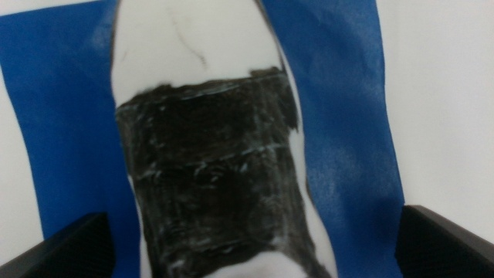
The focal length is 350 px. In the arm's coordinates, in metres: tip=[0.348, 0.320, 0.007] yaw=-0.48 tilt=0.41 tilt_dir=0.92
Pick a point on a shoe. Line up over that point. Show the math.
Shoe: pixel (208, 177)
Spot straight below the gripper: (263, 234)
Offset right in the picture ~ -0.018 m
Offset up in the picture ~ 0.021 m
Picture right, in the arm's axes = (cos(yaw), sin(yaw)) = (cos(-0.48), sin(-0.48)) = (0.887, -0.462)
Picture up, in the arm's axes = (-sin(yaw), cos(yaw)) = (0.462, 0.887)
Move = offset right * picture right + offset up * picture up = -0.018 * (0.887, -0.462) + 0.021 * (0.462, 0.887) = (-0.006, 0.027) m
Target = tip + move = (0.348, 0.320) + (-0.006, 0.027) = (0.342, 0.347) m
Length of the move = sqrt((-0.006)**2 + 0.027**2) = 0.028 m
Lined up already (within 0.02 m)? 0.028 >= 0.02, so no
